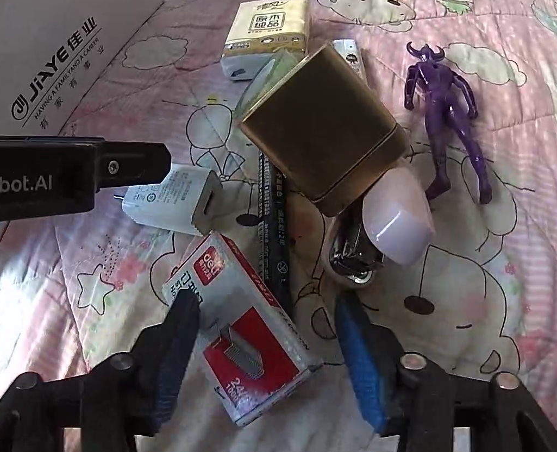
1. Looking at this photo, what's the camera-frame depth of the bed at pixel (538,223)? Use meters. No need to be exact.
0.14m
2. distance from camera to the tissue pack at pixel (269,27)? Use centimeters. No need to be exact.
19cm
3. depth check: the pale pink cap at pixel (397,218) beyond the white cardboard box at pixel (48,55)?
nope
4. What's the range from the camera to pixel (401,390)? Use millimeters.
73mm
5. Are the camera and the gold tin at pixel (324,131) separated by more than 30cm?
nope
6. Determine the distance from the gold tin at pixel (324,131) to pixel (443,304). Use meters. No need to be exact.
0.09m
